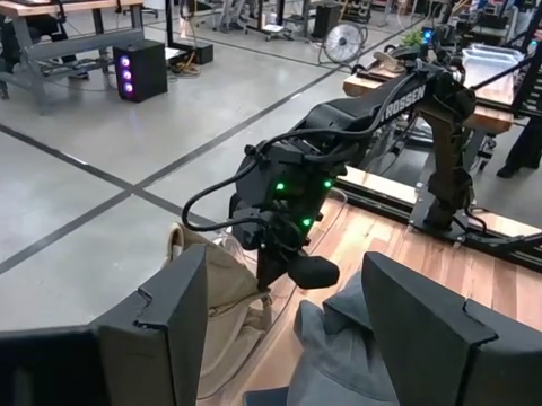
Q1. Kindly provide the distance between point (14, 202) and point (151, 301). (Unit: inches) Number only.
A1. 101.9

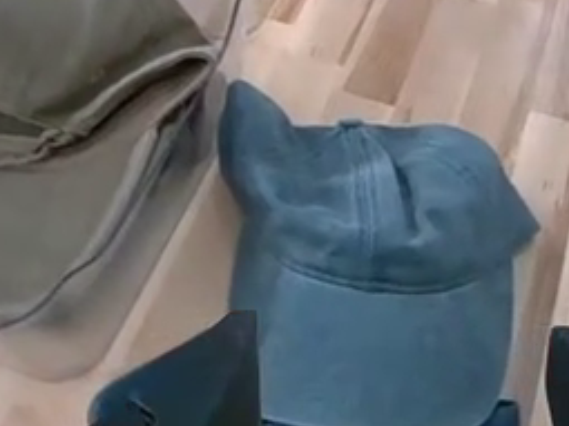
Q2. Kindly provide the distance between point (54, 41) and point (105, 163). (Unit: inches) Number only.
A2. 2.8

